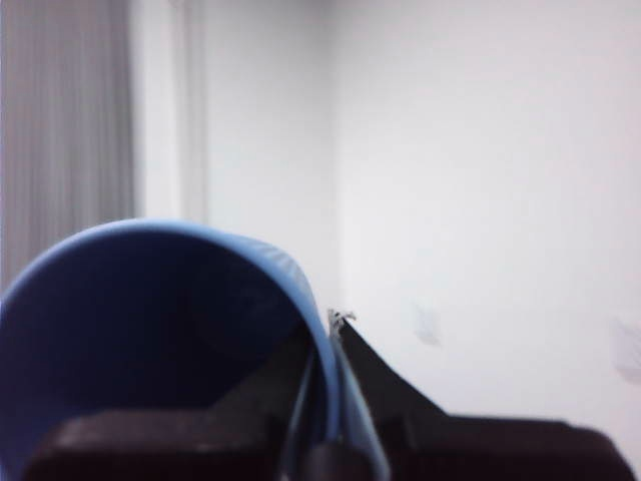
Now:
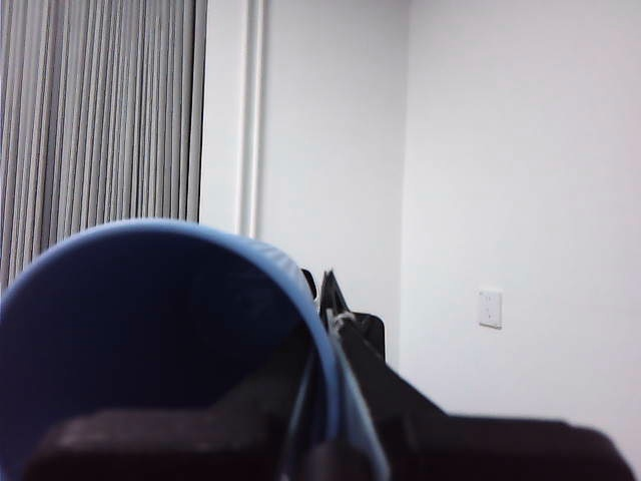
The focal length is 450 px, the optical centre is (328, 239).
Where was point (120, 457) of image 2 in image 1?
on the gripper
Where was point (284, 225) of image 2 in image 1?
hidden
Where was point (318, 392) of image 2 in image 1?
on the gripper
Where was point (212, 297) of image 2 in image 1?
moved
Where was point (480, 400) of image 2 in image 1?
hidden
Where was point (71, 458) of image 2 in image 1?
on the gripper
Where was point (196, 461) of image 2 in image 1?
on the gripper
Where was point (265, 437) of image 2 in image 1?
on the gripper
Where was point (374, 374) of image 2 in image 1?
on the gripper
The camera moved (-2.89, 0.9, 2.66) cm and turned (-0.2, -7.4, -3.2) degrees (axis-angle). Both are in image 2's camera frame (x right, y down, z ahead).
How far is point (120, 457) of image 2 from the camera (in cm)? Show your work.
Match in image 1: it moves with the camera, so can't triangulate
Depth ≈ 5.3 cm
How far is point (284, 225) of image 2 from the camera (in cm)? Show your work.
Match in image 1: hidden, so can't triangulate
Depth ≈ 159.4 cm
